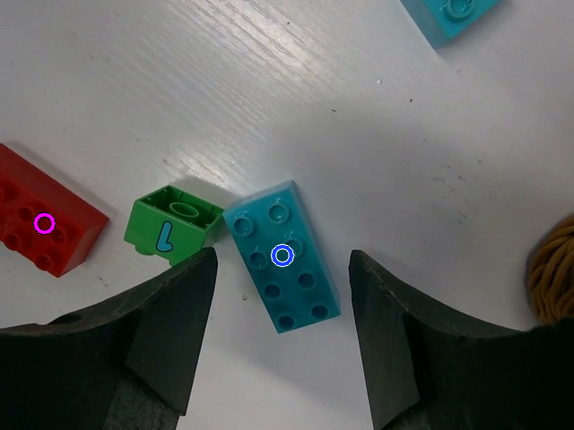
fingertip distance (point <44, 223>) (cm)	11
